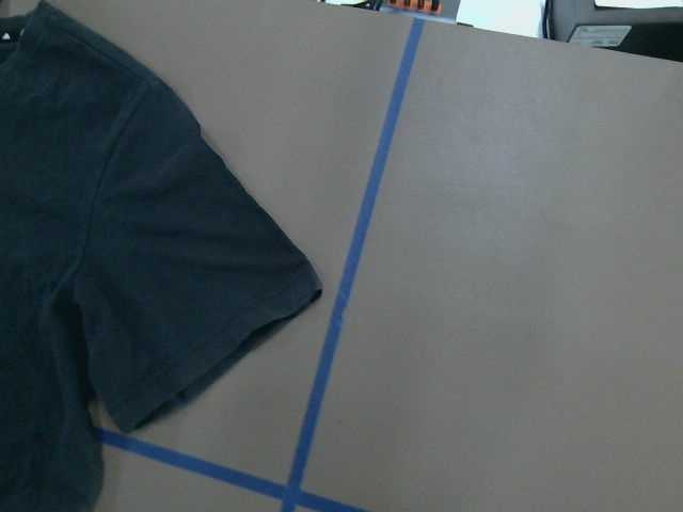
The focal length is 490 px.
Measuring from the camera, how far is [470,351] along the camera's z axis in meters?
0.366

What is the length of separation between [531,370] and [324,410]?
154 millimetres

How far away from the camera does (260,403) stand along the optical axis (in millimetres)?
368

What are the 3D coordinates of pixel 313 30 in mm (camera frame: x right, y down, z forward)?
(-27, -200, 441)

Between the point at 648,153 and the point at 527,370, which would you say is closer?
the point at 527,370

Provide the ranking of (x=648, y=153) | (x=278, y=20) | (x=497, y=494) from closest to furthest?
(x=497, y=494), (x=648, y=153), (x=278, y=20)

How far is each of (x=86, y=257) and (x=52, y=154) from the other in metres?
0.105

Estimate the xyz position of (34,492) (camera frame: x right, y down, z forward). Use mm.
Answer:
(-227, 175, 360)

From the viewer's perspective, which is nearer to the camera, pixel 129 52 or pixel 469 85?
pixel 469 85

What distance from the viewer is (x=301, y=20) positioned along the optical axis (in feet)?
1.457

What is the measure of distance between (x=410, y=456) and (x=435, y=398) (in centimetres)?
4.4

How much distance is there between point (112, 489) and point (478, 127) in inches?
15.65

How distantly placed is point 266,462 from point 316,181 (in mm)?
219

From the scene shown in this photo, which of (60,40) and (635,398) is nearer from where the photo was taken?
(635,398)

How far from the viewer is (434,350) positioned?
36.8cm

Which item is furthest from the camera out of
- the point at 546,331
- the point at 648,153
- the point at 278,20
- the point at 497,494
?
the point at 278,20

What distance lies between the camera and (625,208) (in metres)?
0.383

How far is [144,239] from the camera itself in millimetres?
405

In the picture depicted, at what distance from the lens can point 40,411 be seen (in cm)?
37.3

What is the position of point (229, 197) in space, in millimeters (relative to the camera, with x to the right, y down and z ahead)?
(-94, -47, 409)

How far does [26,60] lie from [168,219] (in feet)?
0.701

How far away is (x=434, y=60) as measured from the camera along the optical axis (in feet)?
1.394

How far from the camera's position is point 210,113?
0.430 meters
